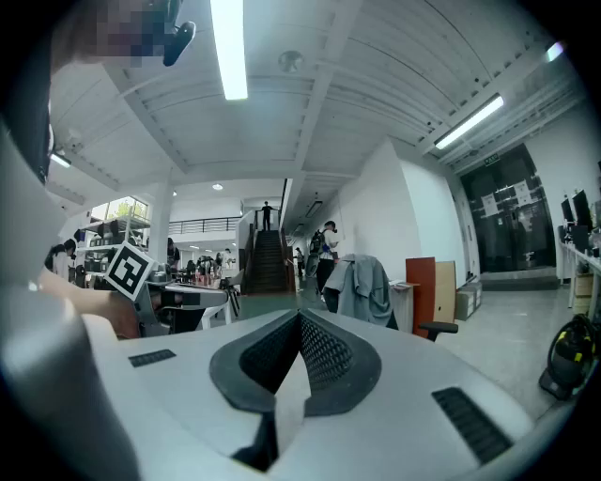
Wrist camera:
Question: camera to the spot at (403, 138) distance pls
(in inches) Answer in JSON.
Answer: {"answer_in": 68.1}

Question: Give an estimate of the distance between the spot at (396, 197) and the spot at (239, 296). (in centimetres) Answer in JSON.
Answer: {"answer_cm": 416.5}

